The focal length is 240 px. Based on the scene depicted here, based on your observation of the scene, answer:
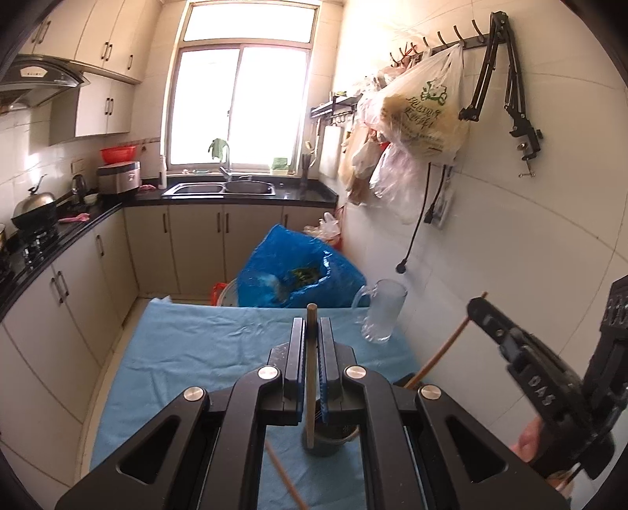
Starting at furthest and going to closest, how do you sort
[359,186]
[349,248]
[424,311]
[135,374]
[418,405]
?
[349,248]
[359,186]
[424,311]
[135,374]
[418,405]

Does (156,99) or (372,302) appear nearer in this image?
(372,302)

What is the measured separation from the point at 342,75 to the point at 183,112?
51.67 inches

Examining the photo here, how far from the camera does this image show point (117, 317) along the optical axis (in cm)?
115.1

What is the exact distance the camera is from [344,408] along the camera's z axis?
0.067 meters

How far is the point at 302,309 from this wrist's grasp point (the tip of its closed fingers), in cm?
54.4

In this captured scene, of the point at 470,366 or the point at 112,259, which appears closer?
the point at 470,366

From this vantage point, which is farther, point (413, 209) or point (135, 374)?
point (413, 209)

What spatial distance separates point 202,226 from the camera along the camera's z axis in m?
1.397

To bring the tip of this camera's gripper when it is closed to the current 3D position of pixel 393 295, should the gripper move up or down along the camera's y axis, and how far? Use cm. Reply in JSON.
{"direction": "down", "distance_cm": 4.2}

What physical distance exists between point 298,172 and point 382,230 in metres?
1.181

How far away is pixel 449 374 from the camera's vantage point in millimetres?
535

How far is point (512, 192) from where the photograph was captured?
0.369 m

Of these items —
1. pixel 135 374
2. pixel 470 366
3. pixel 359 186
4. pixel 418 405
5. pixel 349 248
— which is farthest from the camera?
pixel 349 248

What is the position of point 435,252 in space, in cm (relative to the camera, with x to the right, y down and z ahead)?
(36.1, -3.0, 64.2)

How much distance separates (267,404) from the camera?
2.69 inches

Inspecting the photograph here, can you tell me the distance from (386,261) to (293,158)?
1377 mm

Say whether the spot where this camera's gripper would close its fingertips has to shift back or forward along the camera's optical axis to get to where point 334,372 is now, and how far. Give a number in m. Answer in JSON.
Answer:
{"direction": "back", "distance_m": 0.051}

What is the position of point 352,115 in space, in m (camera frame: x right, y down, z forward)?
(0.229, -0.826, 1.157)

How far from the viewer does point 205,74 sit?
139.8cm

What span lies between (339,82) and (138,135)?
1.658m

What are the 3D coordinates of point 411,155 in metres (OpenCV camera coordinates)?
(0.263, -0.282, 0.552)

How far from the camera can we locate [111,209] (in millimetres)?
1052

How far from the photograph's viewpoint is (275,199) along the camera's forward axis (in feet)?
4.684

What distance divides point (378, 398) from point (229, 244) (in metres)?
1.540

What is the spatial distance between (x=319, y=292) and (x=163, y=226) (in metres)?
1.199

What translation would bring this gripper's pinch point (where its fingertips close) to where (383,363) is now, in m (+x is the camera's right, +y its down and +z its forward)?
(0.172, 0.205, 0.392)
